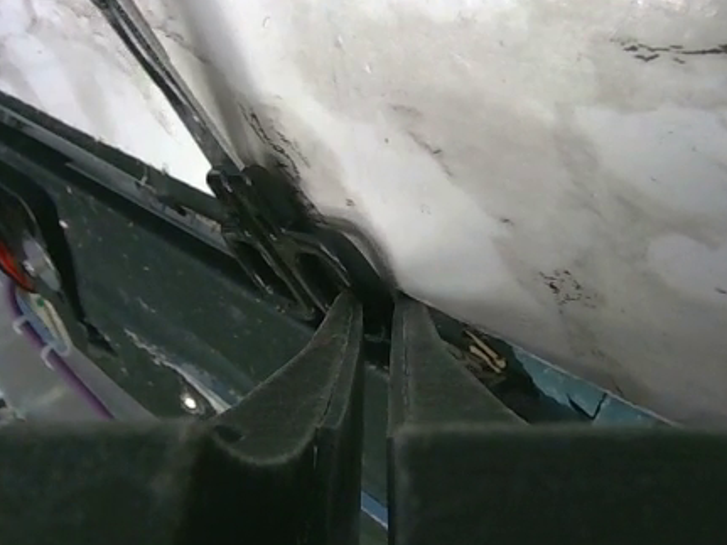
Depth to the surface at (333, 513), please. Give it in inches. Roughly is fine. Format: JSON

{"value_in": 3}

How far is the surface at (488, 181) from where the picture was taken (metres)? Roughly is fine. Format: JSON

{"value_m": 0.11}

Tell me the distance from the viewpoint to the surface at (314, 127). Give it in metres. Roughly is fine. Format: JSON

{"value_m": 0.13}

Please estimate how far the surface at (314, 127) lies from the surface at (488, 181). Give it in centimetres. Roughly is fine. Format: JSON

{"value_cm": 4}

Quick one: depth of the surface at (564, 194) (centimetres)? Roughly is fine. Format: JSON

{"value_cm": 10}

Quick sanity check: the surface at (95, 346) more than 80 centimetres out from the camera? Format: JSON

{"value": false}

